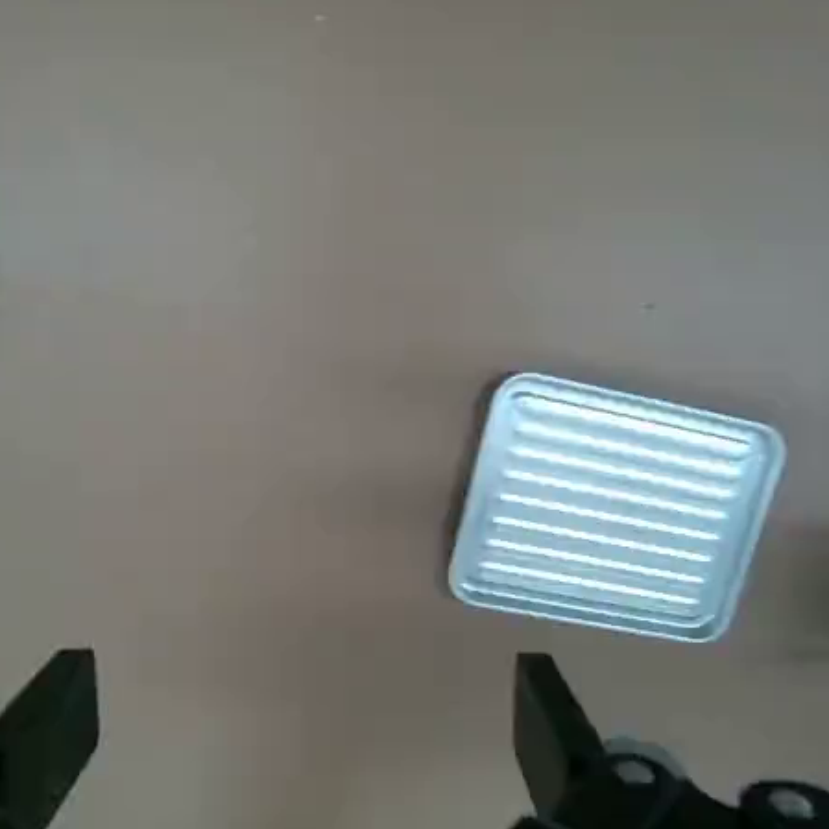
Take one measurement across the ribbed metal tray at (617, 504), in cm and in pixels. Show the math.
Physical size ~ 19.9 cm
Edge pixels: (591, 624), (643, 397)
Size in pixels = sqrt((643 - 591)**2 + (624 - 397)**2) = 233 px
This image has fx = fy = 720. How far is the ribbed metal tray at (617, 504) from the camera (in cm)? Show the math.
Distance from the camera = focal length * physical size / size in pixels = 720 * 19.9 / 233 = 61.5 cm
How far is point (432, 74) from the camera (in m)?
0.53
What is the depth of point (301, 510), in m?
0.58
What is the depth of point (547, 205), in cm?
55.4
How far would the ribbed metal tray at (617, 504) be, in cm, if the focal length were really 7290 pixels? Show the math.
Distance from the camera = focal length * physical size / size in pixels = 7290 * 19.9 / 233 = 622.6 cm
